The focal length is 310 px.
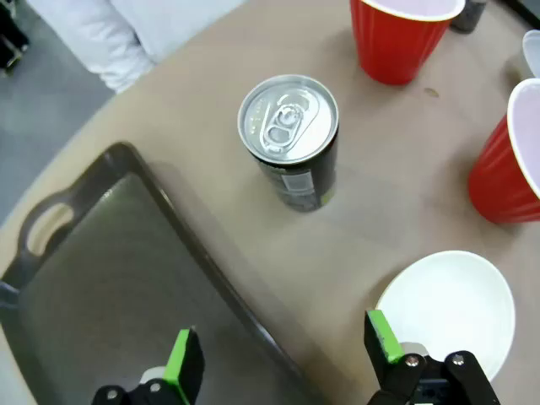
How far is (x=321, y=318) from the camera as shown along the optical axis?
23.1cm

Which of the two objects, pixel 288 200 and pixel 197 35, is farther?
pixel 197 35

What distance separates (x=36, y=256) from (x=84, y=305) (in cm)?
8.7

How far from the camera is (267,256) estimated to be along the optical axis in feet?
0.799

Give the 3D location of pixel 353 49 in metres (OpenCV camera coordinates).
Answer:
(0.096, -0.170, 0.287)

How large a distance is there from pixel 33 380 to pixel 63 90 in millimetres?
1600

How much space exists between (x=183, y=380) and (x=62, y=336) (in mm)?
208

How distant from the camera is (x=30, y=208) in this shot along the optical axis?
0.878 ft

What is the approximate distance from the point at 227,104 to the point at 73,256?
207mm

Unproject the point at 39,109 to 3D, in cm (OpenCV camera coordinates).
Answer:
(-124.0, -55.3, 131.0)

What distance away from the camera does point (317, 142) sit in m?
0.157

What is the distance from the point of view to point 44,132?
1267 mm

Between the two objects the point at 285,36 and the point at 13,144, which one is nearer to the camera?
the point at 285,36

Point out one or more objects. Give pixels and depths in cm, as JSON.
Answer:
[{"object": "Pepsi can", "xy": [289, 138], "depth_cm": 15.9}, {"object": "bowl", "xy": [446, 308], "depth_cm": 21.2}]

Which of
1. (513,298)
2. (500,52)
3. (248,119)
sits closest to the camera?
(248,119)

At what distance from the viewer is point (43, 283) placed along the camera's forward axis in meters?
0.244

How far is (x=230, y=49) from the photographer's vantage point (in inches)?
11.53

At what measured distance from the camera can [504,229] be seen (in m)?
0.235
